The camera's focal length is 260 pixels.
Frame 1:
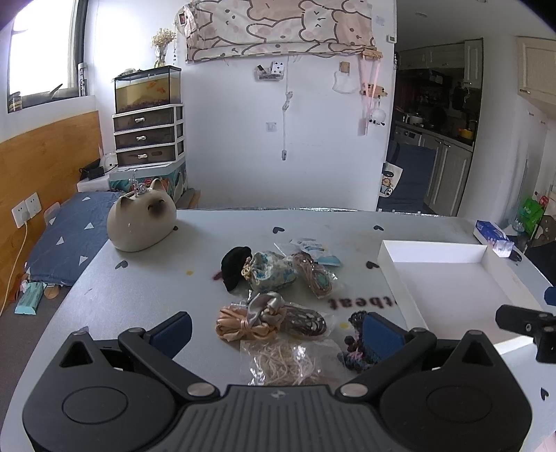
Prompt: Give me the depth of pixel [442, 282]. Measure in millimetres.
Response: The depth is 439 mm.

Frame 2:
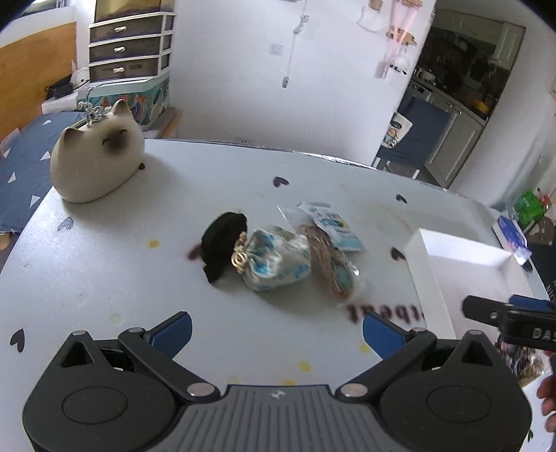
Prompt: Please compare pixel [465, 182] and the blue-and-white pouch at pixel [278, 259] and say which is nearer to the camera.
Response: The blue-and-white pouch at pixel [278, 259] is closest.

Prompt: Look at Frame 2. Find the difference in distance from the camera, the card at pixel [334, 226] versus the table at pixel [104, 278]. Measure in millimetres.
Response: It's 94 mm farther away.

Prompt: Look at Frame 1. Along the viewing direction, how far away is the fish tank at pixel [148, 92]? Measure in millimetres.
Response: I'd estimate 930 mm.

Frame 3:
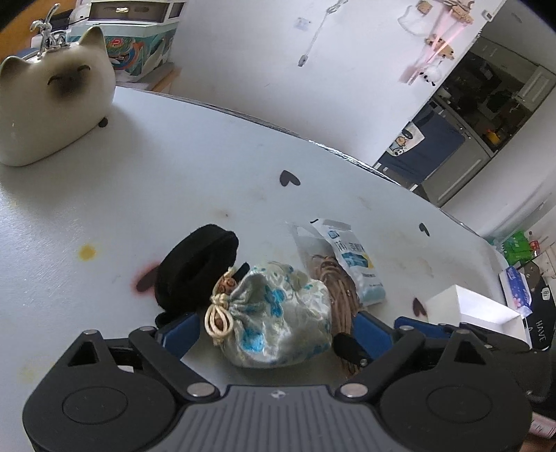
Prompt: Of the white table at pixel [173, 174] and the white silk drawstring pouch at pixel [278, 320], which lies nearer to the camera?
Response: The white silk drawstring pouch is nearer.

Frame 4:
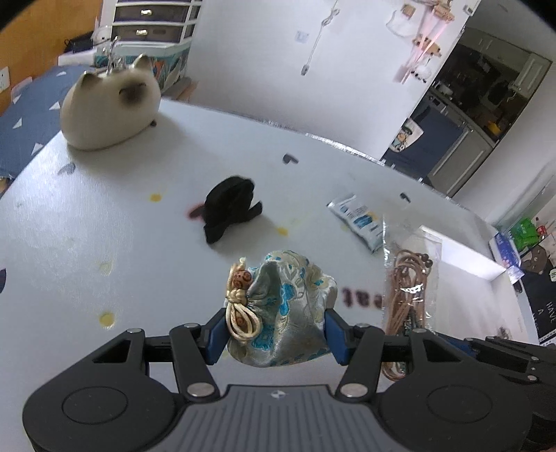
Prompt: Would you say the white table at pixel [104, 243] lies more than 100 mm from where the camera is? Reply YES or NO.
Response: YES

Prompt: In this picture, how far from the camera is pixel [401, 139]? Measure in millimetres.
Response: Around 1257 mm.

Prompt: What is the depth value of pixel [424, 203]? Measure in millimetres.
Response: 502 mm, roughly.

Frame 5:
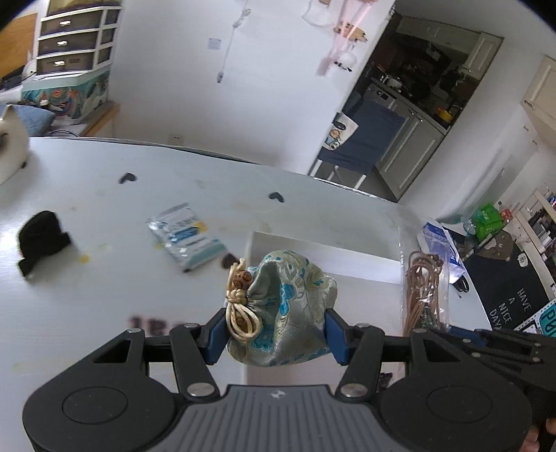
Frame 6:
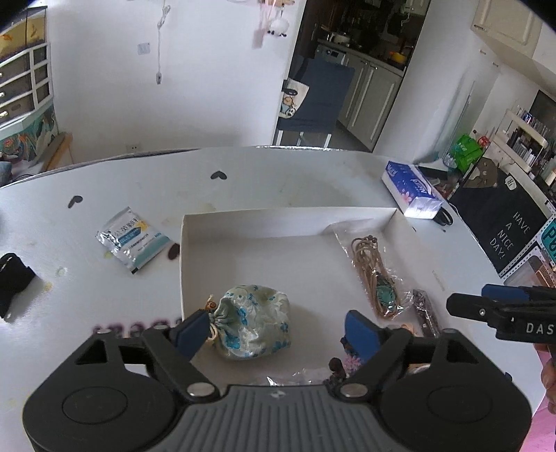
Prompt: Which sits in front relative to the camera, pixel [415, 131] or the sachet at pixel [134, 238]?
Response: That would be the sachet at pixel [134, 238].

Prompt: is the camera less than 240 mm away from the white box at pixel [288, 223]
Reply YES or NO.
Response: NO

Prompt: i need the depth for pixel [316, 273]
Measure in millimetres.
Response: Close to 324 mm.

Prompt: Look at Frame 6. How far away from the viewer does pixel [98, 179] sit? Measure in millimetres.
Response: The camera is 364 mm from pixel [98, 179].

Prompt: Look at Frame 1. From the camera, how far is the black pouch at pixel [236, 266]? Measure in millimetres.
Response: Around 421 mm.

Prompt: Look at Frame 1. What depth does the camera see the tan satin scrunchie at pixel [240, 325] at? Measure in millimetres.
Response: The camera is 322 mm from the tan satin scrunchie at pixel [240, 325].

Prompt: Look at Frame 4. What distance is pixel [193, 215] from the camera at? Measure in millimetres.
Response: Estimated at 286 mm.

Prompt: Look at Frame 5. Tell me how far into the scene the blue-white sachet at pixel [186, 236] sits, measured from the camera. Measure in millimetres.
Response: 315 mm or so.

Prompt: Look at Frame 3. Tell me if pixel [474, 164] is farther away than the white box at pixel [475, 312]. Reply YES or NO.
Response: YES

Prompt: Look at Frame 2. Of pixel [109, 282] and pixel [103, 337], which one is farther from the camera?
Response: Pixel [109, 282] is further.

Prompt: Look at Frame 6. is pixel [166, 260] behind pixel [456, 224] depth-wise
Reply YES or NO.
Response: NO

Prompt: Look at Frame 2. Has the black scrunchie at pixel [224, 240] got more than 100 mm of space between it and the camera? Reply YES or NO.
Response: YES

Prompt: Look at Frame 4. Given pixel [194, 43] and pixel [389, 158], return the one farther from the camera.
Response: Pixel [389, 158].

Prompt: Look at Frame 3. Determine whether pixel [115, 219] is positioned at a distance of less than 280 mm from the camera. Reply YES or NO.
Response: YES

